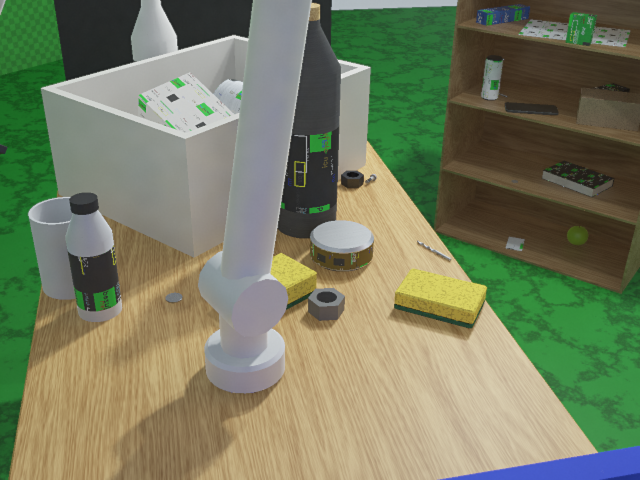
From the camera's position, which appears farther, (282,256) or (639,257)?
(639,257)

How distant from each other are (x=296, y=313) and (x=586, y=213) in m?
1.97

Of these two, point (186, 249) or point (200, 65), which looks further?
point (200, 65)

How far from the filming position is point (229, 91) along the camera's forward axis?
3.935ft

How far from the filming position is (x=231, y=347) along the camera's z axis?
2.517 ft

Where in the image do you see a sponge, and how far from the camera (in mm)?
(440, 298), 892 mm

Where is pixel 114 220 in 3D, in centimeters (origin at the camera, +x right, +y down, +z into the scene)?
(-29.9, -2.8, 109.9)

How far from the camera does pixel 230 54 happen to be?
1353 millimetres

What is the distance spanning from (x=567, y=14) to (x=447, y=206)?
73.5cm

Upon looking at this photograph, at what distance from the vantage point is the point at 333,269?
0.98m

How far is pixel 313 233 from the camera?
100.3cm

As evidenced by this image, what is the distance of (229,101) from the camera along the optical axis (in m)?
1.19

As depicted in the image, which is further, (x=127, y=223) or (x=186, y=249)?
(x=127, y=223)

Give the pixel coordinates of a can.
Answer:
(341, 245)

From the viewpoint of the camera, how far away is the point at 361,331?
2.865 feet

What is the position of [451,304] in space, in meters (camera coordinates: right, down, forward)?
(0.153, 0.075, 0.881)

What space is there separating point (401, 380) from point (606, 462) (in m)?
0.35

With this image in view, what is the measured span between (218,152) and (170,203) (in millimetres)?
94

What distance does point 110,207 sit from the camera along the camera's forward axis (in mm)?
1093
